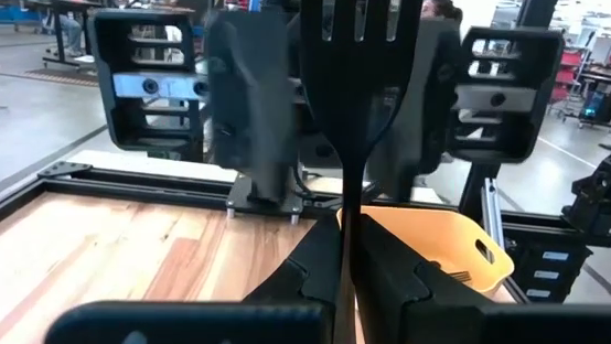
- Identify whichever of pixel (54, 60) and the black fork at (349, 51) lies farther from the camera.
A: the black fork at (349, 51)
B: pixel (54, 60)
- B: pixel (54, 60)
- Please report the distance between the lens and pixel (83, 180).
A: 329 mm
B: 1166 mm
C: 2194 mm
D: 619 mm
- D: 619 mm
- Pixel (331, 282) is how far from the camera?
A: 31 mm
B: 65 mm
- B: 65 mm
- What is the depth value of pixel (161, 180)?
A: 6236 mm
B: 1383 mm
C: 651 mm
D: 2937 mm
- C: 651 mm
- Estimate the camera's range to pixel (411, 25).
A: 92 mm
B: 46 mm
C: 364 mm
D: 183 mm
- A: 92 mm
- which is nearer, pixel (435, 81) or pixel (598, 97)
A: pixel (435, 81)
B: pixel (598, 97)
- A: pixel (435, 81)
